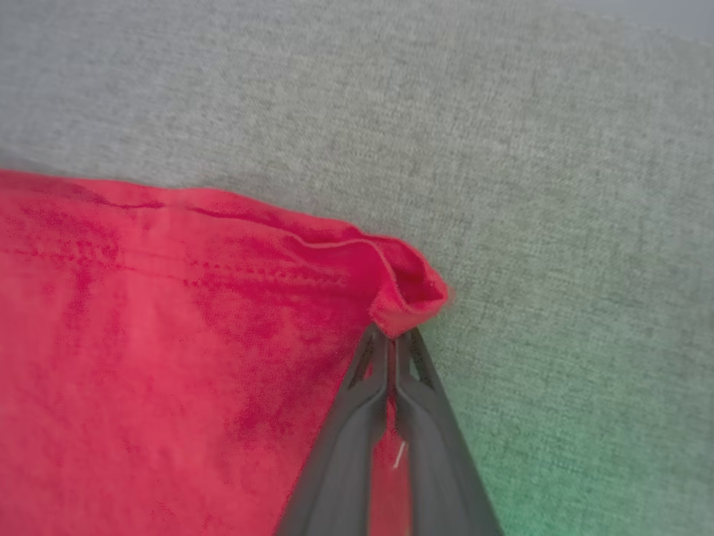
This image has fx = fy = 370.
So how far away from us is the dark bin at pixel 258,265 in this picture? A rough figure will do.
dark bin not found

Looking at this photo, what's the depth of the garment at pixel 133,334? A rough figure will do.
~11 centimeters

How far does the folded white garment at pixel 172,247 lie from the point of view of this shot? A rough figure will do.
folded white garment not found

